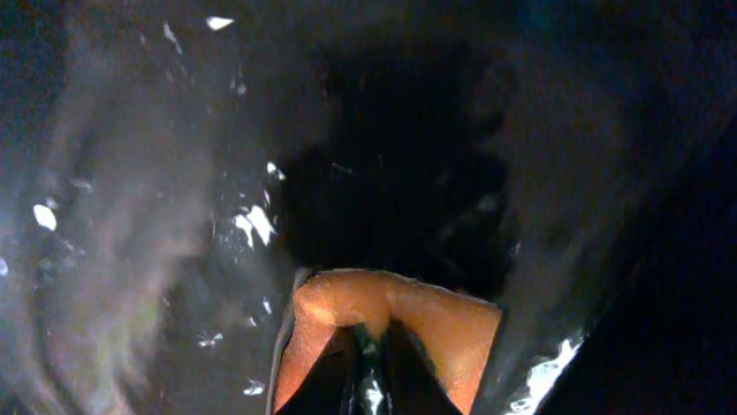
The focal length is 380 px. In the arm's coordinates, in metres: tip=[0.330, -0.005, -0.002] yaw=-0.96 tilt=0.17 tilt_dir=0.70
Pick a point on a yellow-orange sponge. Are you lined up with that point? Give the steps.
Yellow-orange sponge: pixel (443, 329)
Spot straight below the gripper: (368, 340)
Error right in the image ≈ 0.017 m
Error up in the image ≈ 0.007 m
Image right, in the arm's axes = (cos(yaw), sin(yaw)) = (cos(-0.96), sin(-0.96)) = (0.574, -0.819)
Image up, in the arm's axes = (-sin(yaw), cos(yaw)) = (0.819, 0.574)
Move = error right * image right + error up * image up = 0.017 * (0.574, -0.819) + 0.007 * (0.819, 0.574) = (0.015, -0.010) m
New position = tip + move = (0.330, -0.005) + (0.015, -0.010) = (0.345, -0.015) m
Length of the move = sqrt(0.015^2 + (-0.010)^2) = 0.018 m
Lined up (within 0.02 m)? 0.018 < 0.02, so yes
